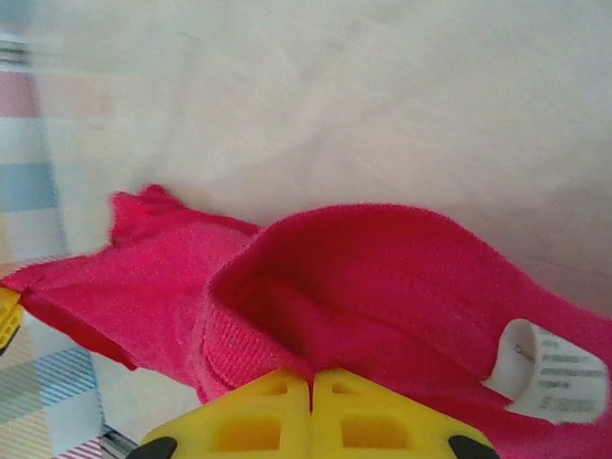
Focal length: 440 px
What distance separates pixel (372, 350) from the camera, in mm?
107
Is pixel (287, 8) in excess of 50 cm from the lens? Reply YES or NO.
NO
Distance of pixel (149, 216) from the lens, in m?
0.412
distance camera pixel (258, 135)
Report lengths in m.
0.319
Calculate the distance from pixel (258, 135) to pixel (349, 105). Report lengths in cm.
8.9
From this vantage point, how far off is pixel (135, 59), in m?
0.446
